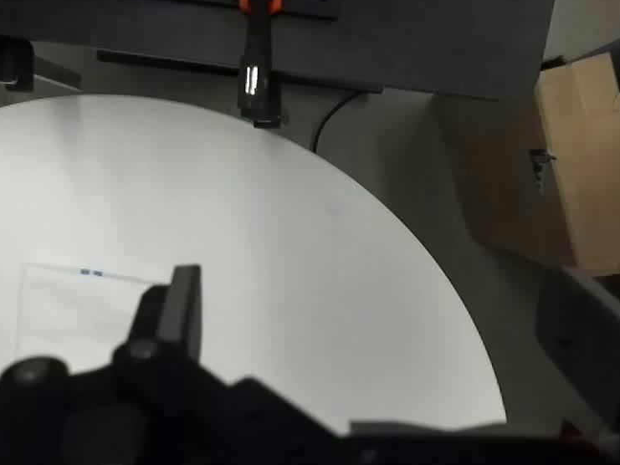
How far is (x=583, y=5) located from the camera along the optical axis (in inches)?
51.48

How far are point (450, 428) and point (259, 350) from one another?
225 millimetres

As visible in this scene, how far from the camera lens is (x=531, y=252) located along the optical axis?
1.043 meters

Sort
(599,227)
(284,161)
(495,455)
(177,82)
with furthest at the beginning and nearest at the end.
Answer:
(177,82)
(599,227)
(284,161)
(495,455)

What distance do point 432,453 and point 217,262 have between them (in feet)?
1.877

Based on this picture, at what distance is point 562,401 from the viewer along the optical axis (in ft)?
4.845

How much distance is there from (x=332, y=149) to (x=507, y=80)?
827 mm

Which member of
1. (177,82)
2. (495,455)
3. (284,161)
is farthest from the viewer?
(177,82)

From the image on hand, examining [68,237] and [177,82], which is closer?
[68,237]

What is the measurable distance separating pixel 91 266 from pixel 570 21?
1116 mm

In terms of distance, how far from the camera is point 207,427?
0.296ft

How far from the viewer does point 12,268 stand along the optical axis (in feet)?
2.147

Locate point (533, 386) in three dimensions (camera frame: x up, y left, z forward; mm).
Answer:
(-356, -511, 1475)

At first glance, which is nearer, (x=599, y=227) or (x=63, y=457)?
(x=63, y=457)

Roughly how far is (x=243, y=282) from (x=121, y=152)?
0.189 metres

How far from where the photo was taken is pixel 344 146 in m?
1.398

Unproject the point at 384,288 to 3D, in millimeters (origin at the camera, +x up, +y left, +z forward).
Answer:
(-60, -77, 661)

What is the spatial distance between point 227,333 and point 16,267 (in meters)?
0.245

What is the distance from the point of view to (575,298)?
0.149 metres

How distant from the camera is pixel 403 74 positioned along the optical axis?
584mm

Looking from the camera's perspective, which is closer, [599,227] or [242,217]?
[242,217]

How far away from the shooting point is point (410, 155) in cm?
139.7

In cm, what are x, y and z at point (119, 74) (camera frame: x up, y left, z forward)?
(35.6, 43.0, 134.5)
